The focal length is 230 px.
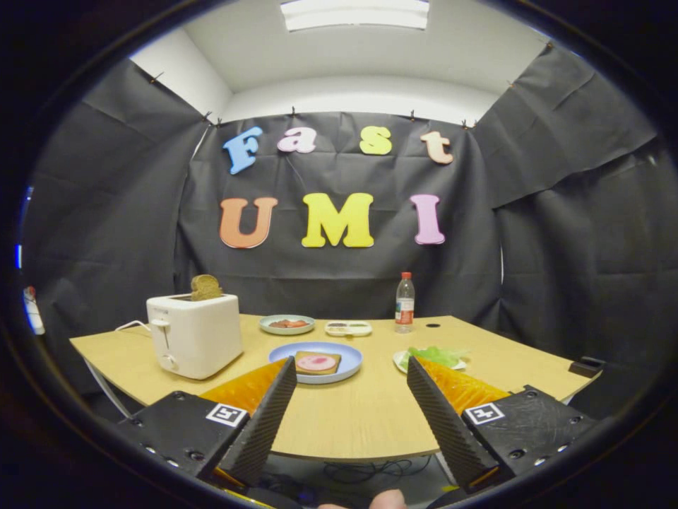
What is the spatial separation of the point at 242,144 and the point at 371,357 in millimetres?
1434

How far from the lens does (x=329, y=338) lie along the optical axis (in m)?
0.662

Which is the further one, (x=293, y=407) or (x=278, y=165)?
(x=278, y=165)

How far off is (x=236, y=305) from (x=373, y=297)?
2.365ft

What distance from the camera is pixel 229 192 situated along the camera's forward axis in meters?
1.139

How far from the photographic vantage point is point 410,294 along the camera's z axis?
2.316 feet

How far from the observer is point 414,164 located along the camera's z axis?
1110 millimetres

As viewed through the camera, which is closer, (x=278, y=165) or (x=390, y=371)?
(x=390, y=371)

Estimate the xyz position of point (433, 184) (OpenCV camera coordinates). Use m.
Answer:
(0.498, -0.431, 1.085)

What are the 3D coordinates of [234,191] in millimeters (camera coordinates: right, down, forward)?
(-599, -408, 1142)

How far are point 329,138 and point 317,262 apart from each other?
0.827m

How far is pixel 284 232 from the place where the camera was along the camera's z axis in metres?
1.121

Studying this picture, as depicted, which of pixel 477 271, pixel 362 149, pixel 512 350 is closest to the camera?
pixel 512 350

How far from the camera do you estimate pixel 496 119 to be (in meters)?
0.805

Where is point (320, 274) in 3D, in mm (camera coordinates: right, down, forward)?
(-87, 110, 1085)

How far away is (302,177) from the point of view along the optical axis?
1.150 meters

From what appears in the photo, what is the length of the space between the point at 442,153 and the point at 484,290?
2.994 feet

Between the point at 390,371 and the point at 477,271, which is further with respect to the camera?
the point at 477,271

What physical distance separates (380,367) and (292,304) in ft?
2.321

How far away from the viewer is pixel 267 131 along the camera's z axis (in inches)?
46.23

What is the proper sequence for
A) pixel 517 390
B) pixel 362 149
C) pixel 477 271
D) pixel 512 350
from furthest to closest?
1. pixel 362 149
2. pixel 477 271
3. pixel 512 350
4. pixel 517 390

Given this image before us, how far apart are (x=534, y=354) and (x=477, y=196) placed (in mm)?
977

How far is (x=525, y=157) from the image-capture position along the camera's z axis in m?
0.688
